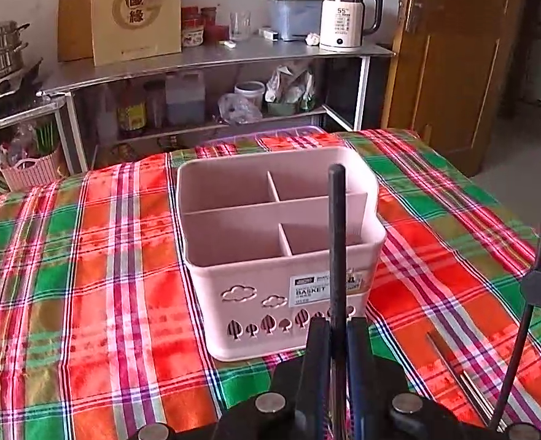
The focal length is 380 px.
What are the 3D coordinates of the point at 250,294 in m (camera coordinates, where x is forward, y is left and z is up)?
(0.272, 0.015, -0.053)

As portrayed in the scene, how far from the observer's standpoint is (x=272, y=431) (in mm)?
73

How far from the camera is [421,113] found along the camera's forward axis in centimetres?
147.6

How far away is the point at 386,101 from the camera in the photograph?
1.387 meters

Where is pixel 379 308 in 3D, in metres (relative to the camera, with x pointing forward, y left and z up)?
(0.346, -0.103, -0.086)

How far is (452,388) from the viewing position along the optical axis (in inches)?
10.74

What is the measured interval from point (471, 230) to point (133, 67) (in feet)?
3.516

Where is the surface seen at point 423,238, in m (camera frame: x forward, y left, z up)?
(0.430, -0.184, -0.023)

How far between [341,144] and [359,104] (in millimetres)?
791

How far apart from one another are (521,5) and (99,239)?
199.5 cm

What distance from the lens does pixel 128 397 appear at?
275 mm

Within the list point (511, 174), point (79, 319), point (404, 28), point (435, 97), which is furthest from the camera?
point (511, 174)

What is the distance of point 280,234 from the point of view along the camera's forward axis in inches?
11.50

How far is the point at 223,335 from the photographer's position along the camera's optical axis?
29.8 cm

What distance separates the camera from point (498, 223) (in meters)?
0.447

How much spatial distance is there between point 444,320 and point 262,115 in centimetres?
134.7

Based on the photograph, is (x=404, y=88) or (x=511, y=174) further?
(x=511, y=174)

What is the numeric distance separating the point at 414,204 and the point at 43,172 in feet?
3.633

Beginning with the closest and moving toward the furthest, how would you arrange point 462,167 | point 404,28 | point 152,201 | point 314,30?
point 152,201 → point 404,28 → point 314,30 → point 462,167

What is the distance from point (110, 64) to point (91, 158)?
335 mm

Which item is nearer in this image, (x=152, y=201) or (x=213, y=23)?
(x=152, y=201)

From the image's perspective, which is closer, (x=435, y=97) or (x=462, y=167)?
(x=435, y=97)

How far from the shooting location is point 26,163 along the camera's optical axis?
1.024m
